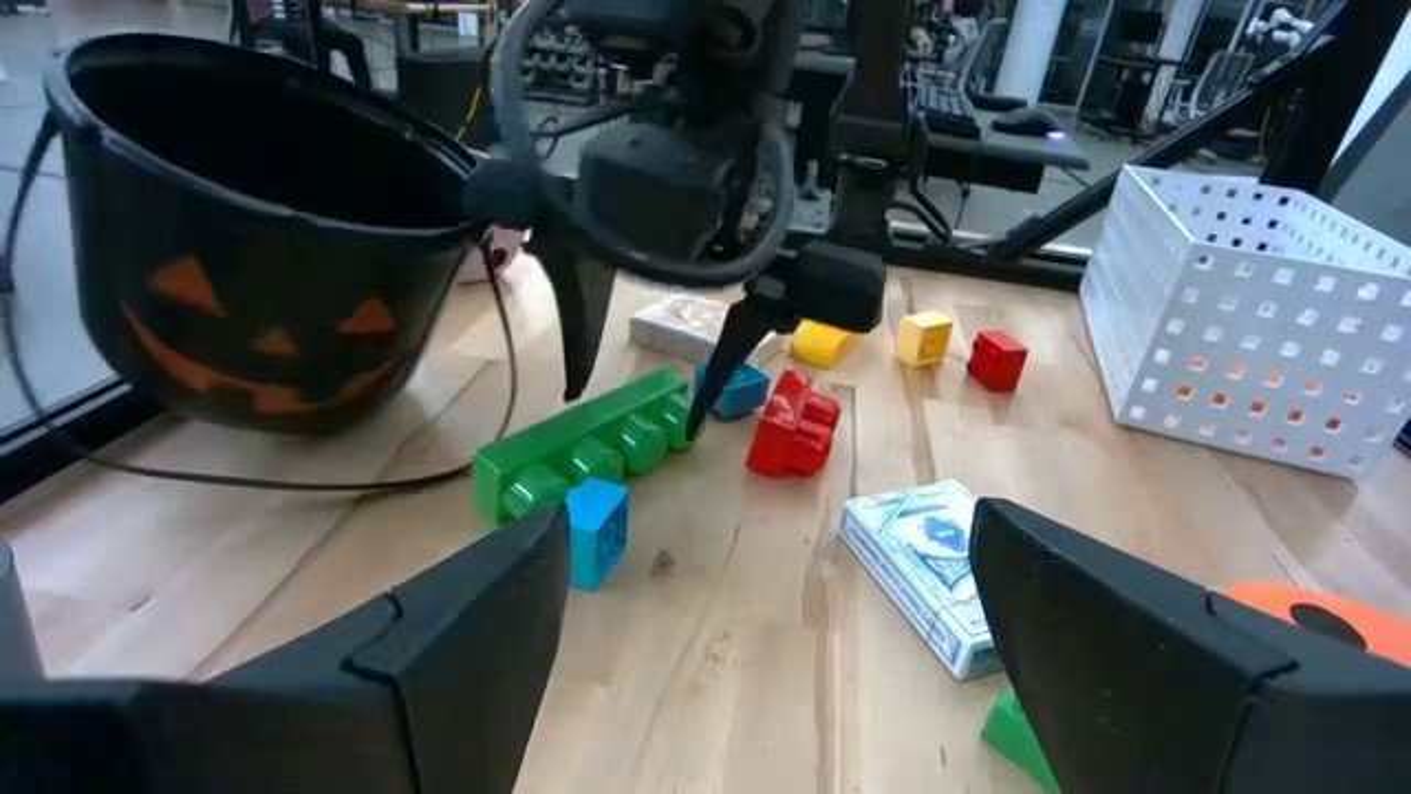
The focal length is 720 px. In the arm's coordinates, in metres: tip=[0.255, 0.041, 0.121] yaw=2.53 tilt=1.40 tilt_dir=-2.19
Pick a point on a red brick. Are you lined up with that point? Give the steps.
Red brick: pixel (788, 431)
Where the gripper would land if it went straight down: below the image
Error right in the image ~ 0.038 m
Error up in the image ~ 0.227 m
Image right, in the arm's axes = (cos(yaw), sin(yaw)) = (cos(2.53), sin(2.53)) = (-0.819, 0.574)
Image up, in the arm's axes = (-sin(yaw), cos(yaw)) = (-0.574, -0.819)
Move = error right * image right + error up * image up = 0.038 * (-0.819, 0.574) + 0.227 * (-0.574, -0.819) = (-0.161, -0.164) m
New position = tip + move = (0.255, 0.041) + (-0.161, -0.164) = (0.094, -0.123) m
Distance to move = sqrt((-0.161)**2 + (-0.164)**2) = 0.230 m
Lined up (within 0.02 m)? 0.230 >= 0.02, so no
